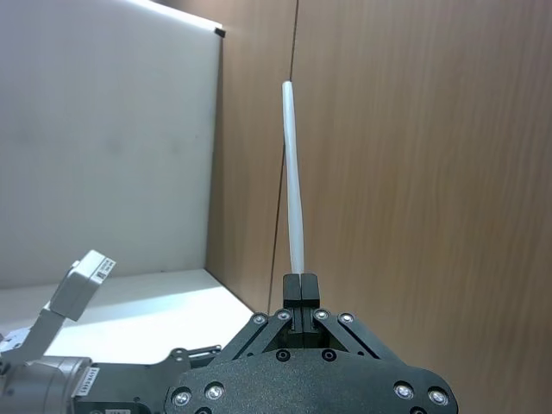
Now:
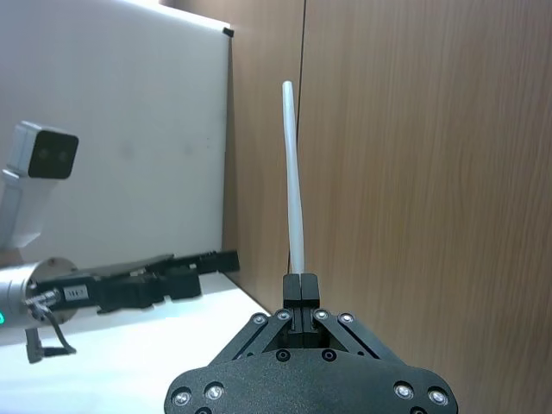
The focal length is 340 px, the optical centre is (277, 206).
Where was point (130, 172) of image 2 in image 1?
[117, 168]
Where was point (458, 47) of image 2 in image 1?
[438, 63]
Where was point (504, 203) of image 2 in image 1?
[475, 212]
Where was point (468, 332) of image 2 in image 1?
[439, 331]
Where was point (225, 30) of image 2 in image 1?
[217, 30]
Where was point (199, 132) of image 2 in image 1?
[188, 130]
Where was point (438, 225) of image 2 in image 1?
[415, 230]
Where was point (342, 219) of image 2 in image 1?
[325, 222]
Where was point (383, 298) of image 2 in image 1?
[361, 299]
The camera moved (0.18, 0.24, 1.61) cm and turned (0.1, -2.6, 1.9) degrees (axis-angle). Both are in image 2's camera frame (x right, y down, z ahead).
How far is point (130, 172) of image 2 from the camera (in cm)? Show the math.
In image 1: (117, 168)
Lens distortion: small
Without the rotation = (117, 168) rotated by (-0.1, 2.6, -1.9) degrees = (134, 174)
Disparity in x = 134 - 130 = 4 px, too small to triangulate
Depth by eye ≈ 84.6 cm
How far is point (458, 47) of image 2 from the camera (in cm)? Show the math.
In image 1: (438, 63)
Lens distortion: small
Without the rotation = (438, 63) rotated by (-0.1, 2.6, -1.9) degrees = (452, 55)
Disparity in y = 55 - 47 = 8 px, too small to triangulate
Depth by eye ≈ 36.7 cm
